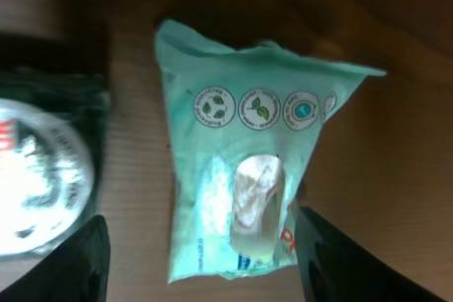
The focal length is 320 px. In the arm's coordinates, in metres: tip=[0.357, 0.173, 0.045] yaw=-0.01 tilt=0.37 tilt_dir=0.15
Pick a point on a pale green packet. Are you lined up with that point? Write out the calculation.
Pale green packet: pixel (253, 98)
Where the gripper would land: (151, 161)
Error right in the image ≈ 0.037 m
Error up in the image ≈ 0.031 m
Image right, in the arm's axes = (cos(yaw), sin(yaw)) = (cos(-0.01), sin(-0.01)) = (1.000, -0.010)
Image up, in the arm's axes = (-sin(yaw), cos(yaw)) = (0.010, 1.000)
Move = error right × image right + error up × image up = 0.037 × (1.000, -0.010) + 0.031 × (0.010, 1.000) = (0.037, 0.031) m
New position = tip + move = (0.357, 0.173) + (0.037, 0.031) = (0.394, 0.204) m
Distance to move = √(0.037² + 0.031²) = 0.048 m
Lined up (within 0.02 m)? 0.048 ≥ 0.02, so no
